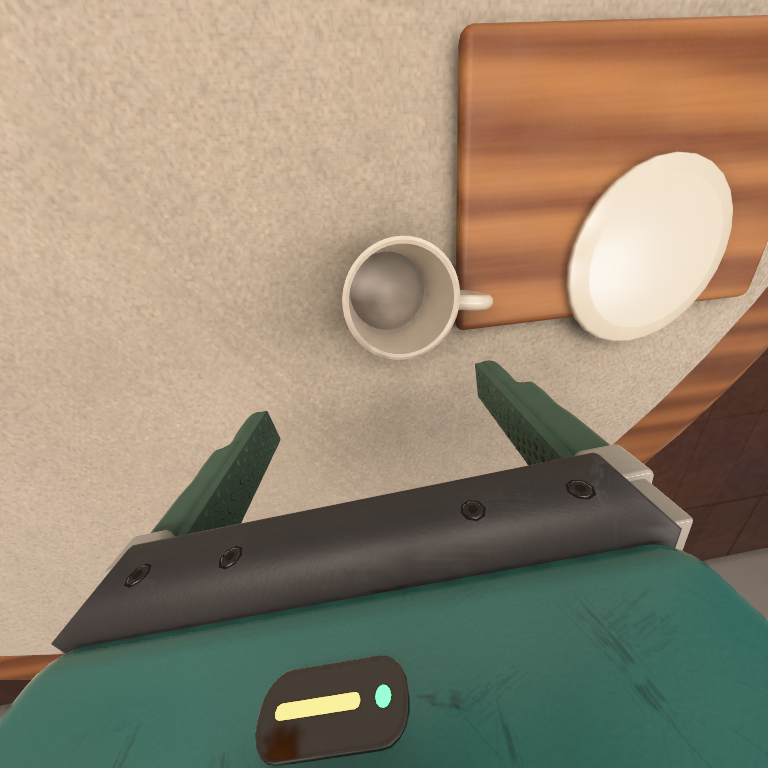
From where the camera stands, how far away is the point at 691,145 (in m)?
0.222

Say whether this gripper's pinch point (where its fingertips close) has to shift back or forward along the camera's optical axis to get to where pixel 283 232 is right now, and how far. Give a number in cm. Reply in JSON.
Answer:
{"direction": "forward", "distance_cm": 6.9}

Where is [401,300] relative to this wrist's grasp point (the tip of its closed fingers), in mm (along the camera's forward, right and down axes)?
(95, 21, -83)

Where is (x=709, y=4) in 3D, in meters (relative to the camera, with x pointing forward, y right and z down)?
(0.201, 0.231, -0.270)

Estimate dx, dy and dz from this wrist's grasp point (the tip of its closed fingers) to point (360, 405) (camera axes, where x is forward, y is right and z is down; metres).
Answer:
(0.137, -0.018, 0.012)

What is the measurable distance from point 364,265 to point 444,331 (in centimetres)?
9.4

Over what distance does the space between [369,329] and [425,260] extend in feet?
0.225

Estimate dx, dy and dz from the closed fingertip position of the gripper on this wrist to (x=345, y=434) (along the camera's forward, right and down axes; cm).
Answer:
(14.8, -3.5, 4.3)

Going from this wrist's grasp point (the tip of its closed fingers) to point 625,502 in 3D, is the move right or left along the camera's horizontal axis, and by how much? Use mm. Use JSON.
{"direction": "right", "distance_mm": 49}

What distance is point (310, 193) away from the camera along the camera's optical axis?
0.214 m

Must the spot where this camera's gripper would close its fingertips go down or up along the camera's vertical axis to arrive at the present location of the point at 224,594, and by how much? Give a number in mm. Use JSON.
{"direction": "down", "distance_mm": 28}

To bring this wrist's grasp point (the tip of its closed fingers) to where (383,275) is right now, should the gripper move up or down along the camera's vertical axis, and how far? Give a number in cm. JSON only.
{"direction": "up", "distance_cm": 10.1}

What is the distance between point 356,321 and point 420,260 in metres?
0.066

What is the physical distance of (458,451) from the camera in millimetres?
329

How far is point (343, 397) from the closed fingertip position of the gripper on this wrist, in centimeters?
13.6

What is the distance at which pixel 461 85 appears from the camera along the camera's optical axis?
0.192m

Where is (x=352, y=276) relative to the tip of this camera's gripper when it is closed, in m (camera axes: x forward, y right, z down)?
(0.018, -0.013, -0.075)

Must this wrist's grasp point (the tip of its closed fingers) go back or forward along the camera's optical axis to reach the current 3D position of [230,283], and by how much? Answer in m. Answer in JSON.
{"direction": "forward", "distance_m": 0.078}

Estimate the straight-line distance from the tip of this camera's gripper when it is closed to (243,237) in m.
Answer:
0.174

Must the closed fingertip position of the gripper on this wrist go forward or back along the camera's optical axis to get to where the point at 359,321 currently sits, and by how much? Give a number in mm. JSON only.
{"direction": "forward", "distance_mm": 77}
